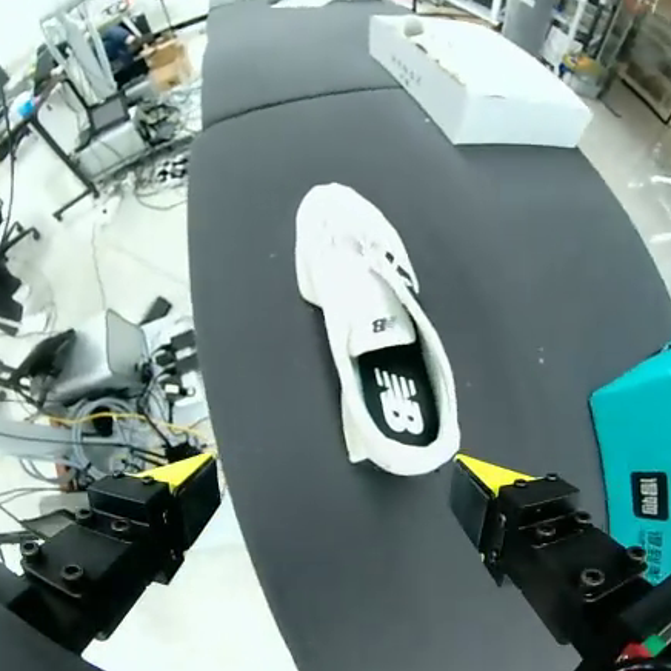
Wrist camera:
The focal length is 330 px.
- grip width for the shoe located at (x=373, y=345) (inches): 2.9
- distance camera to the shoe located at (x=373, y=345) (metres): 0.229
